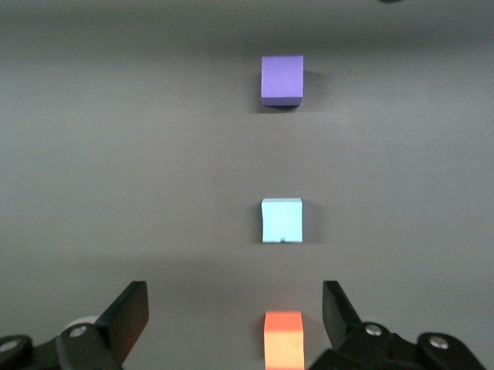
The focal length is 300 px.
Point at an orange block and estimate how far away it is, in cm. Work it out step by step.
Position in the image: (283, 329)
Edges: (264, 340), (302, 340)
Size in pixels = 302 - 264 = 38 px
True size ~ 5.9 cm
Depth = focal length * true size / size in pixels = 300 * 5.9 / 38 = 46.6 cm
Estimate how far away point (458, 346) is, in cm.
9.3
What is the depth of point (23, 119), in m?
0.544
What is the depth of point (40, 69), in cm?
53.6
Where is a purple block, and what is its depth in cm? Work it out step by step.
Position in the image: (282, 77)
Edges: (282, 56), (282, 105)
Size in pixels = 105 - 56 = 49 px
True size ~ 7.3 cm
Depth = focal length * true size / size in pixels = 300 * 7.3 / 49 = 44.7 cm
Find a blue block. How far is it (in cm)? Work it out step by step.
Position in the image: (282, 212)
Edges: (282, 198), (282, 241)
Size in pixels = 241 - 198 = 43 px
True size ~ 7.0 cm
Depth = focal length * true size / size in pixels = 300 * 7.0 / 43 = 48.8 cm
